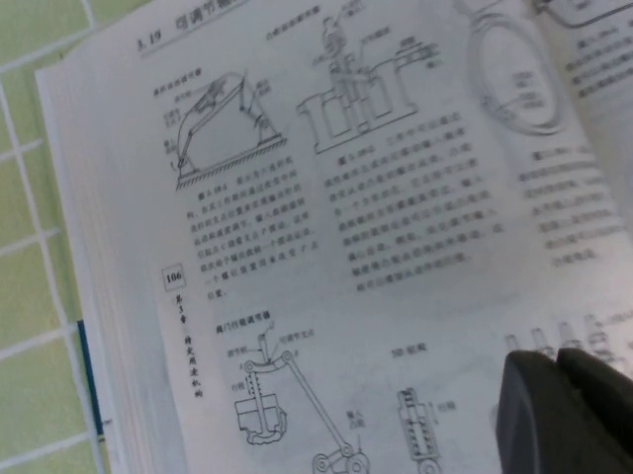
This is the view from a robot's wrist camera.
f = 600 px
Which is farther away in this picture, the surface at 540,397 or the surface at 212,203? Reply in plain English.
Looks like the surface at 212,203.
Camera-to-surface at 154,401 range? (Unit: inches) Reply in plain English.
Somewhere near 9.5 in.
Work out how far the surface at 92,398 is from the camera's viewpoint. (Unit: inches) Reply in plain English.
Roughly 9.8 in.
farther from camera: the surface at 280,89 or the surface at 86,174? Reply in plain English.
The surface at 86,174 is the farther one.
